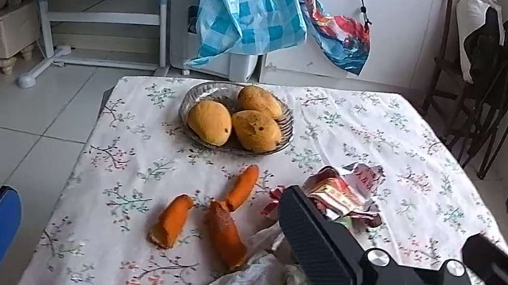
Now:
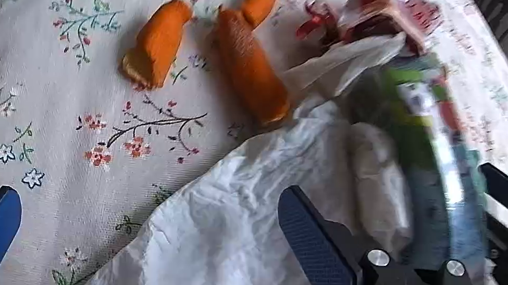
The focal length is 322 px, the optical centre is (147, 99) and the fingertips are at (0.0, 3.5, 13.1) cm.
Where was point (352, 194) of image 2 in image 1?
out of view
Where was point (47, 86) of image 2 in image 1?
[102, 242]
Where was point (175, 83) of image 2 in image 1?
[181, 246]
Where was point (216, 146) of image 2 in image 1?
[202, 281]
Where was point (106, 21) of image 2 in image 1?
[140, 205]
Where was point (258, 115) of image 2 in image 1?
[229, 264]
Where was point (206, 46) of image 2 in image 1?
[202, 223]
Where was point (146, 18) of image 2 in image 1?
[165, 206]
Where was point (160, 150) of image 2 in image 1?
[169, 282]
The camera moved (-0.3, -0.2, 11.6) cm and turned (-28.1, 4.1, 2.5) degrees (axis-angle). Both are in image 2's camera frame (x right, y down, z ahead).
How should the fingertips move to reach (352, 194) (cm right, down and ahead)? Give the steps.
Match in image 1: out of view, so can't triangulate
Depth by eye ~ 11.0 cm
Right of the camera ~ 8.6 cm
Down from the camera ~ 4.0 cm
From the fingertips = (right, down, depth) - fingertips = (8.6, 4.0, 11.0) - (0.0, 3.5, 13.1) = (8.6, 0.5, -2.1) cm
If I closed now, would that point be between the fingertips? no
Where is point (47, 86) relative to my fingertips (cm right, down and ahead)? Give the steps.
Match in image 1: (102, 242)
Lens distortion: noticeable, but triangulation still works here
With the camera's turn undone = (102, 242) rotated by (28.1, -4.1, -2.5) degrees = (85, 78)
Disparity in x = 85 - 47 = 38 px
Pixels from centre = 85 - 147 = -62 px
Depth = (focal length * move right - pixels from centre * move ahead) / disparity = (322 * (-0.3) - (-62) * 11.6) / 38 = (-96.6 - (-719.2)) / 38 = 622.6 / 38 = 16.4 cm
Right of the camera ~ -5.3 cm
Down from the camera ~ -0.7 cm
From the fingertips = (right, down, depth) - fingertips = (-5.3, -0.7, 16.4) - (0.0, 3.5, 13.1) = (-5.3, -4.2, 3.3) cm
If I closed now, would that point be between the fingertips? no
